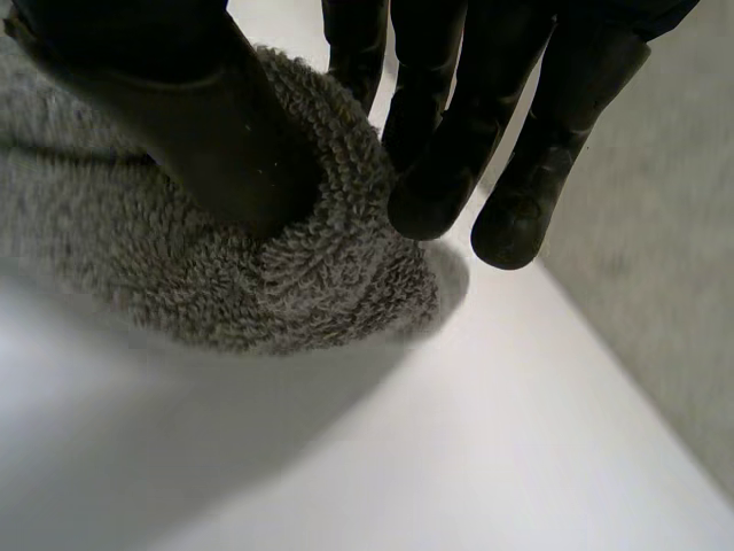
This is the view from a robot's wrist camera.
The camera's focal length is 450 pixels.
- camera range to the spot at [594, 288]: 58.2 cm
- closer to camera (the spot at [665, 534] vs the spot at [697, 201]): the spot at [665, 534]
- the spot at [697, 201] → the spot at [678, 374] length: 20.6 cm
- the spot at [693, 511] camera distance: 40.9 cm
